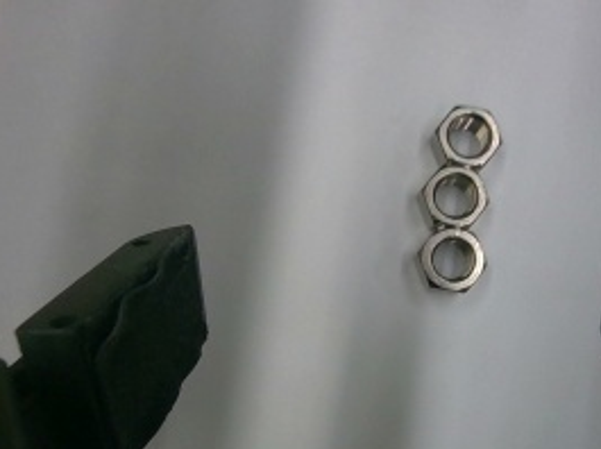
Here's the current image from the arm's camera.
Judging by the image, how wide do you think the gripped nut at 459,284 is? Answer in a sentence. The real-world width of the gripped nut at 459,284 is close to 2.2 centimeters.
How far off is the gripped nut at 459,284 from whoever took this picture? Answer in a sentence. The camera depth at the gripped nut at 459,284 is 16.9 centimeters.
